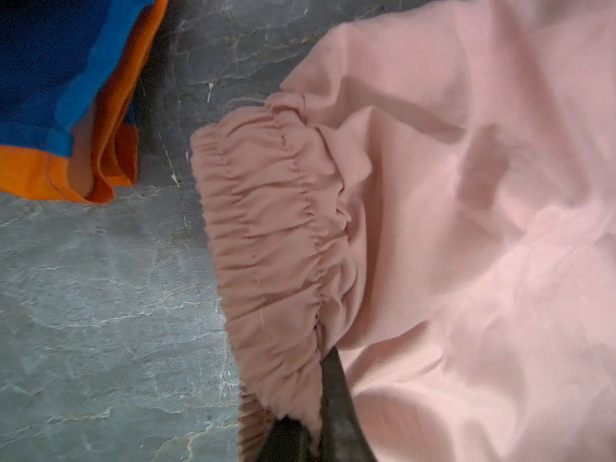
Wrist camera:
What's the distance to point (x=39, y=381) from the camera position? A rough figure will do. The camera is 6 inches from point (x=39, y=381).
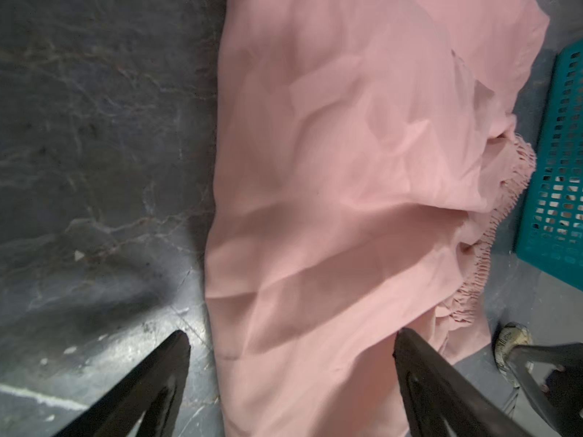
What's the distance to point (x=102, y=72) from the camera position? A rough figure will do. The camera is 3 inches from point (x=102, y=72).
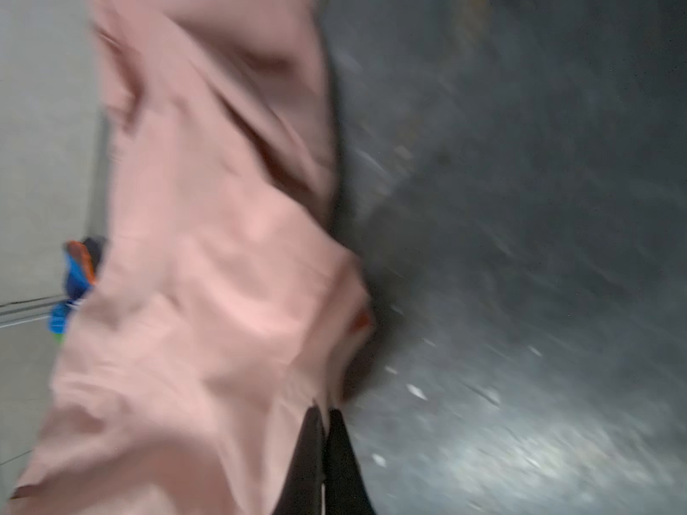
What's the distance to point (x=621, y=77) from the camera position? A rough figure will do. The camera is 3 inches from point (x=621, y=77).
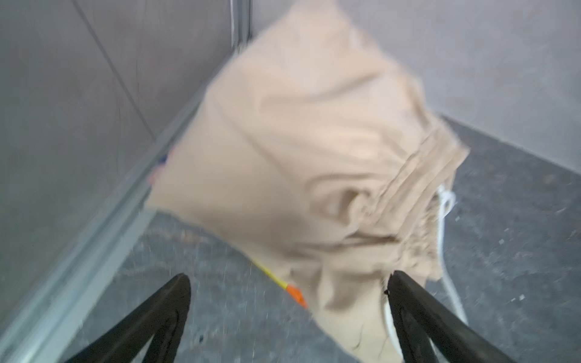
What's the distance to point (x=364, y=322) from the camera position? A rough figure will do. The camera is 7 inches from point (x=364, y=322).
